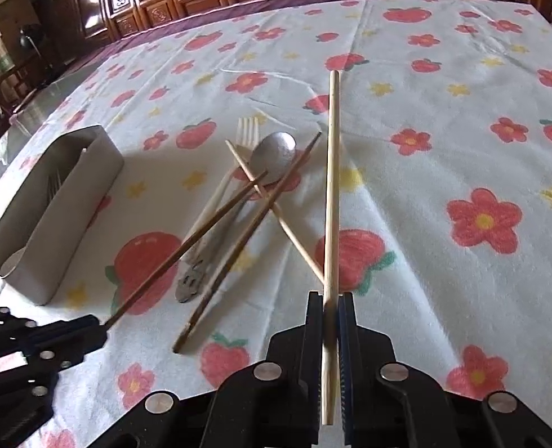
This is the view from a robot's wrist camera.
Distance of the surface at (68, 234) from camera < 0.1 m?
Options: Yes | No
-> No
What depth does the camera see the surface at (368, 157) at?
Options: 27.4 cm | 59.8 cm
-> 27.4 cm
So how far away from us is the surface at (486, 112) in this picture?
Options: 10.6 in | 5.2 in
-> 10.6 in
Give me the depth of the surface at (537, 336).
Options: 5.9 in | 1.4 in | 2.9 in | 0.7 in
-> 5.9 in
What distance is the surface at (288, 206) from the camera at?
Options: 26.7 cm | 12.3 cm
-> 26.7 cm
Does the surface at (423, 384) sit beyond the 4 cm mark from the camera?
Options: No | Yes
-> Yes
